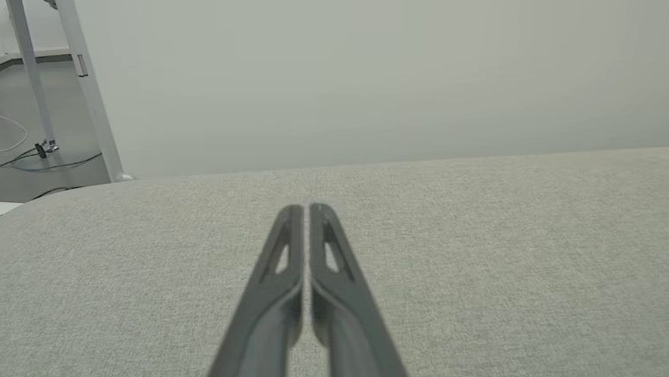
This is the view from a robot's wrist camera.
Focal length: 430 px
With point x=334, y=141 set to zero depth, point x=3, y=173 sits at 0.63 m.
The segment joining point x=123, y=317 and point x=279, y=76 has a length of 0.48 m.
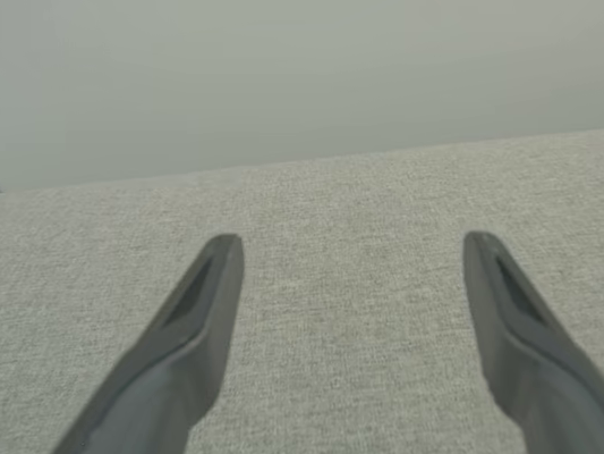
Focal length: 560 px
With point x=58, y=347 set to zero depth, point x=68, y=128 sits at 0.36 m.
The segment joining point x=58, y=347 and point x=6, y=33 has a length of 0.42 m.
